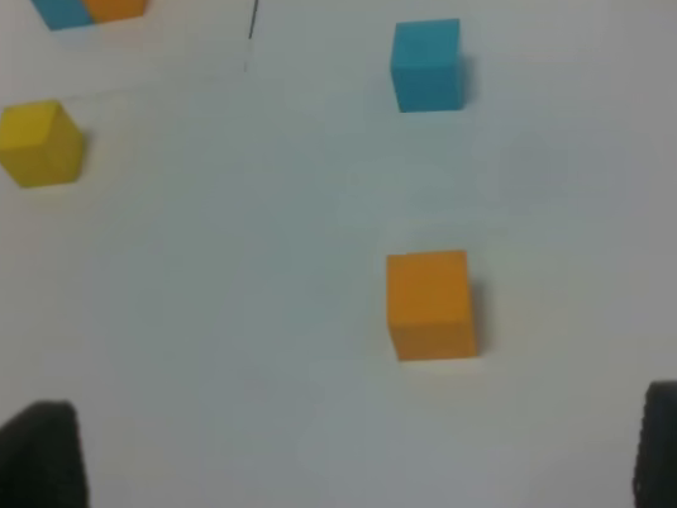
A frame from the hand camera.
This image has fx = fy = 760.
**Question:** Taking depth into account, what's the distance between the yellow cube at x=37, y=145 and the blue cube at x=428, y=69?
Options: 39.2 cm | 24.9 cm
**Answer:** 24.9 cm

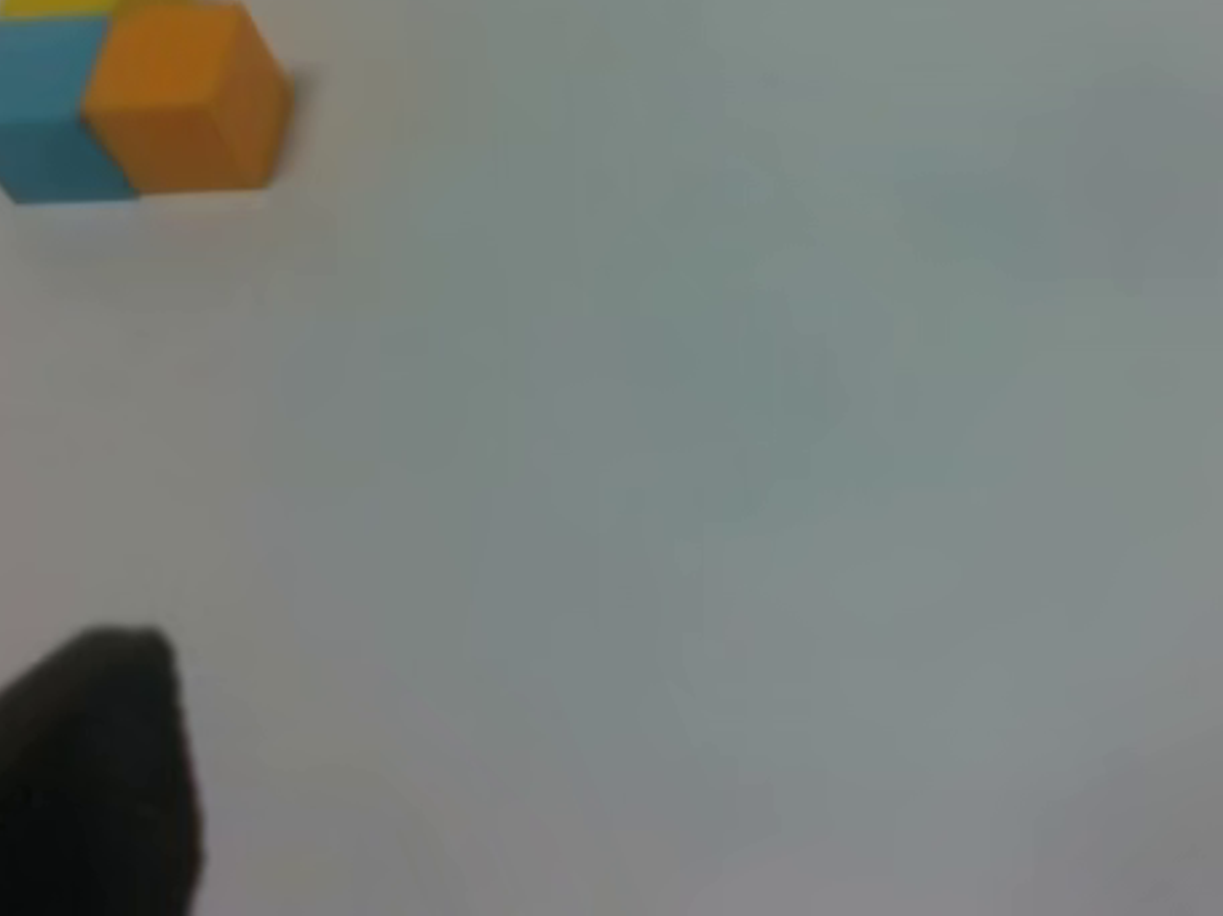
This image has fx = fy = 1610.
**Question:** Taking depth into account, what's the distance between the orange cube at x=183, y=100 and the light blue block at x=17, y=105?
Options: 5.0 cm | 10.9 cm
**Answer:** 5.0 cm

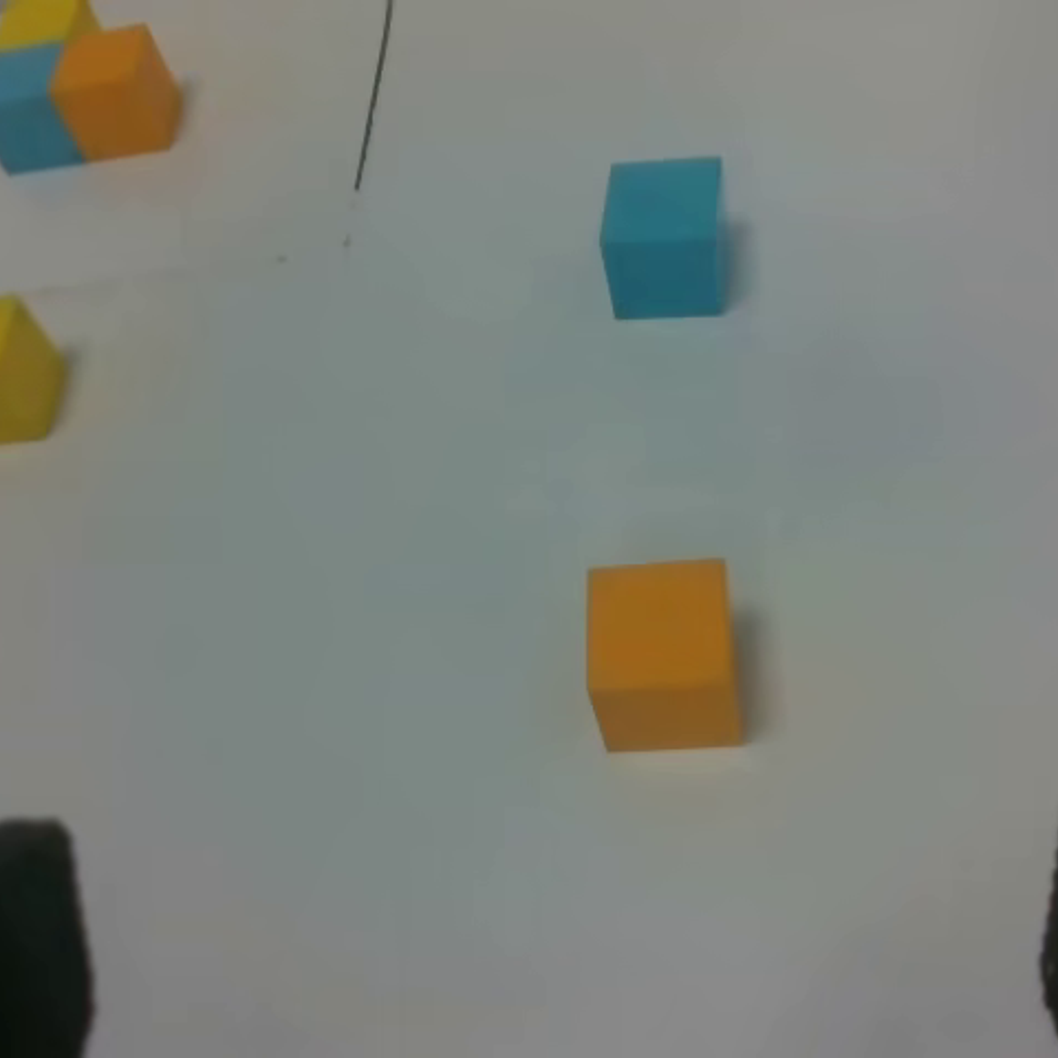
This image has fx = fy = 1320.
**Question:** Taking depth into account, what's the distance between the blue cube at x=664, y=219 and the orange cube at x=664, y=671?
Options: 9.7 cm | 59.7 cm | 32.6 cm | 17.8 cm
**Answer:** 17.8 cm

